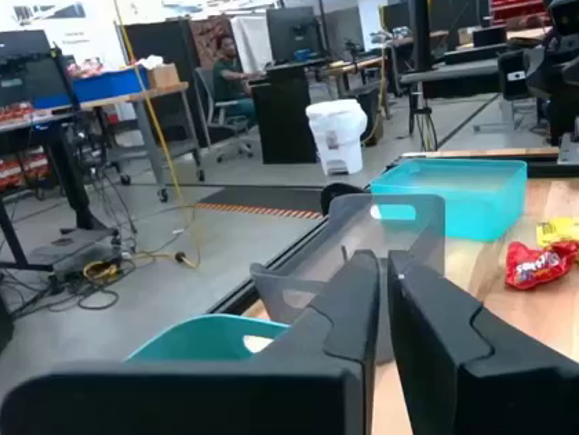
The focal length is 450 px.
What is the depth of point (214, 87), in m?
4.759
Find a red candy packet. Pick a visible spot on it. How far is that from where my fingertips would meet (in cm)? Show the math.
Where the fingertips would meet: at (383, 268), depth: about 11.0 cm
Red candy packet: at (535, 267), depth: about 43.2 cm
Forward = object depth - fingertip depth = 43.2 - 11.0 = 32.2 cm
Right of the fingertips: about 17.8 cm
Down from the fingertips: about 5.5 cm
Straight-line distance = sqrt(forward^2 + right^2 + down^2) = sqrt(32.2^2 + 17.8^2 + 5.5^2) = 37.2 cm
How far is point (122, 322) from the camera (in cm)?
226.8
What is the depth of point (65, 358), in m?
2.051
